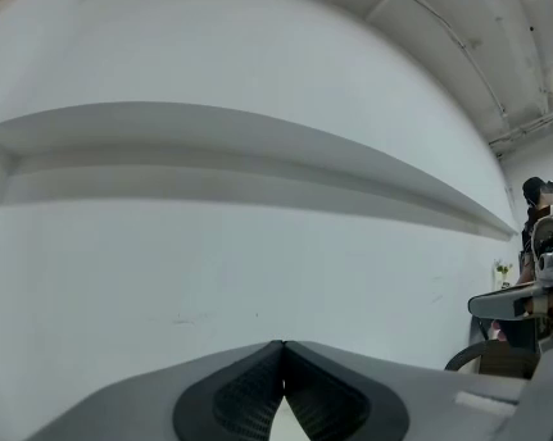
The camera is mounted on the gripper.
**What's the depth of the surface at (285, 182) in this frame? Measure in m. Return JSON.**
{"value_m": 0.593}

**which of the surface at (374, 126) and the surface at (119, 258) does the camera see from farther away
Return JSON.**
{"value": "surface at (374, 126)"}

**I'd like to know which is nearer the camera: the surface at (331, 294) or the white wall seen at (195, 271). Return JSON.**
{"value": "white wall seen at (195, 271)"}

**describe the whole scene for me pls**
The camera looks past a dark two-finger gripper at a big white wall with a long horizontal recess, and the lens bends everything into curves. At the right edge there's a partly visible person in a dark cap, some equipment and a few small flowers. Pipes or conduit run along the pale ceiling at the top right.

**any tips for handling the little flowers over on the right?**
Grip them lightly and move slowly, since the stems and petals look delicate.

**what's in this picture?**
A wide-angle wrist view of a mostly blank white wall with a long recess, with black gripper fingers at the bottom and a person in a dark cap partly visible at the right edge.

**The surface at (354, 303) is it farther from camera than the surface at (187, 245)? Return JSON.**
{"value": true}

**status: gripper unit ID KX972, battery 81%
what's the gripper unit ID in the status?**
The gripper unit ID is KX972.

